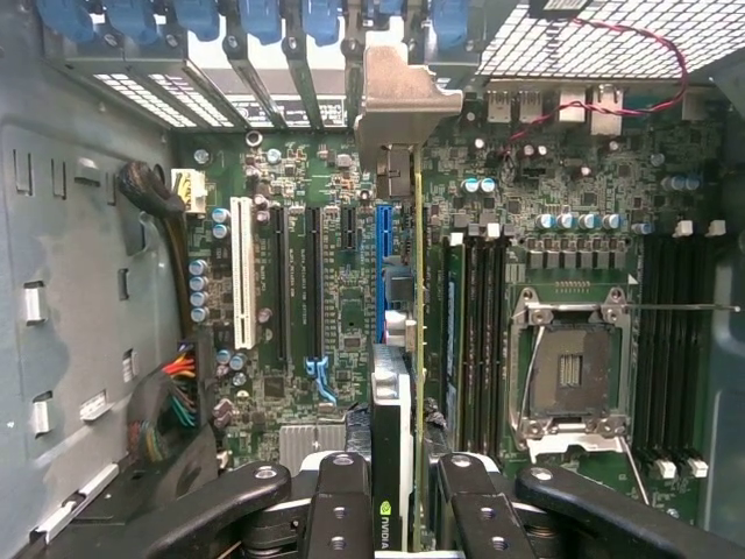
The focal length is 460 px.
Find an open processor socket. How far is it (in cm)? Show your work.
Pixel: (569, 372)
Endpoints: (569, 303), (569, 447)
Apparent size = 447 − 303 = 144 px
Physical size ≈ 8.9 cm
Depth = focal length × physical size ÷ apparent size = 460 × 8.9 ÷ 144 = 28.4 cm
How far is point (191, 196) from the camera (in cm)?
24.5
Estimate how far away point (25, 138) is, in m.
0.15
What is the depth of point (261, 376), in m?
0.28
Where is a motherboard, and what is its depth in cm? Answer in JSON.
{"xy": [292, 292], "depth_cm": 27.4}
